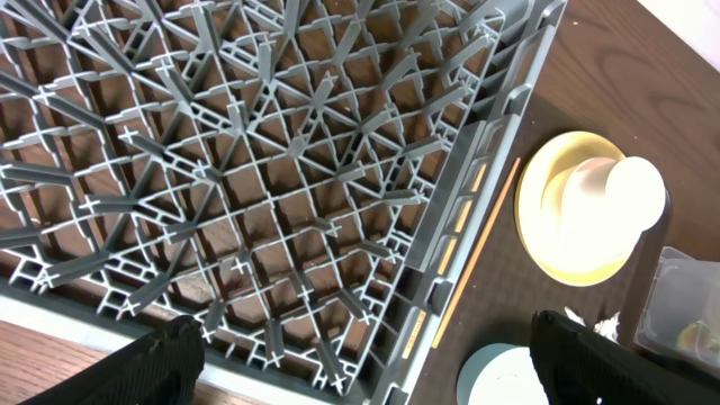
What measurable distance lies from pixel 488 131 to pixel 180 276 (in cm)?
31.9

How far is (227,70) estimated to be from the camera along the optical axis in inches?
13.74

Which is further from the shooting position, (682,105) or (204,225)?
(682,105)

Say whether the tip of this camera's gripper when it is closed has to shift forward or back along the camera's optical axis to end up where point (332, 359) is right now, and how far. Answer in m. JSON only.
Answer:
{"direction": "forward", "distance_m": 0.225}

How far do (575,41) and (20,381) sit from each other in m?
0.684

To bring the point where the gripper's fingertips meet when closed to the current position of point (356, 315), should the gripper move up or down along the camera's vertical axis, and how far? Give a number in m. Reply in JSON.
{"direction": "down", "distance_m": 0.071}

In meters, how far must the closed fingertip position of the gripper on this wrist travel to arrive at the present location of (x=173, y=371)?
0.044

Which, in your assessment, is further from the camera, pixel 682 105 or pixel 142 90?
pixel 682 105

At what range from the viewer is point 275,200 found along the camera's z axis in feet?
1.166

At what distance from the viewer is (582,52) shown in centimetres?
46.9

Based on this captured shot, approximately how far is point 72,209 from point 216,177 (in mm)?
120

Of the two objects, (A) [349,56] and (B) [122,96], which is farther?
(A) [349,56]

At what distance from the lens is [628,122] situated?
0.488 m

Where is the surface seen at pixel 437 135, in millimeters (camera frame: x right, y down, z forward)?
(77, -69, 377)

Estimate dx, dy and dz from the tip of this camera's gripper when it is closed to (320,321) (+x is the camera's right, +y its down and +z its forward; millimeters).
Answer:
(-41, 85, 271)

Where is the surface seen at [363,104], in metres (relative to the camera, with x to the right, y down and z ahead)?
(0.002, -0.104, 0.384)

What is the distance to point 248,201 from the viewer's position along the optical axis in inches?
13.78

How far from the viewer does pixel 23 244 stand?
294 mm

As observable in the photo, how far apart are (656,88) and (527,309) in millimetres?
365

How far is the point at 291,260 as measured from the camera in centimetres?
35.8

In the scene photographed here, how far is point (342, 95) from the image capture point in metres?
0.369

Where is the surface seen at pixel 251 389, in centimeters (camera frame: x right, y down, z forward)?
(-10.0, 16.9, 32.7)

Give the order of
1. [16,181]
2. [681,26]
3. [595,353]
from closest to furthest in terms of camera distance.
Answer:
[595,353] → [16,181] → [681,26]

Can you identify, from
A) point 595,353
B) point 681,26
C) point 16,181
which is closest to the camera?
point 595,353

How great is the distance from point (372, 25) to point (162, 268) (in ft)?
1.050

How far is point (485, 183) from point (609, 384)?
0.270 metres

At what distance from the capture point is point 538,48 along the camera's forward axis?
34.1 centimetres
